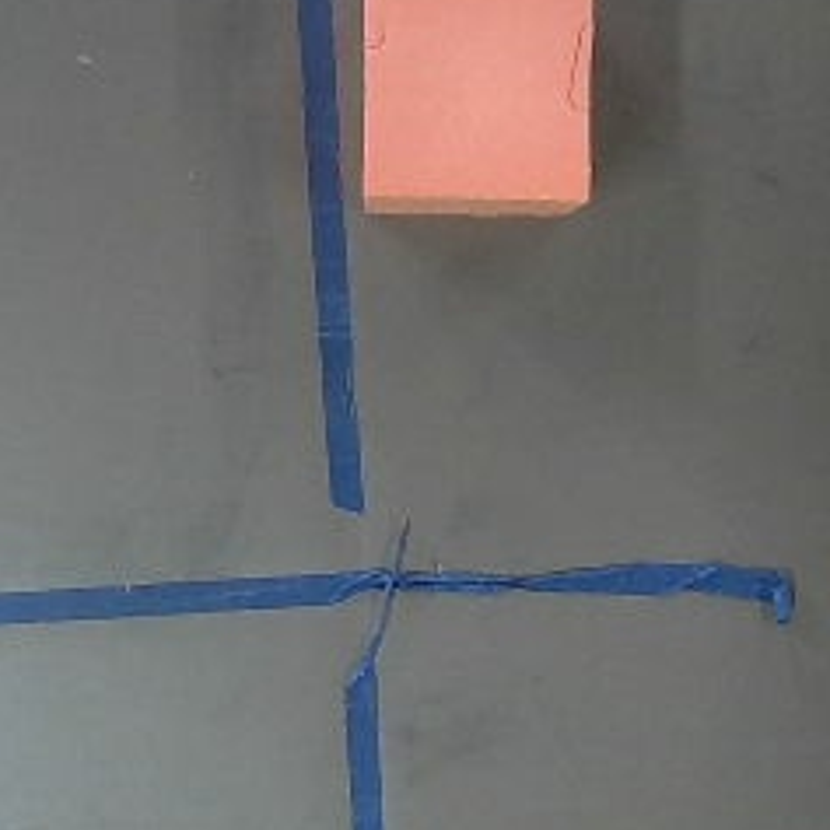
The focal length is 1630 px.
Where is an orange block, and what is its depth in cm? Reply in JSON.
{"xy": [474, 36], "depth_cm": 41.7}
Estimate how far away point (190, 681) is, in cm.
50.8
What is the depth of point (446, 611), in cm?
50.3
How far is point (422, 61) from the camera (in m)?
0.418
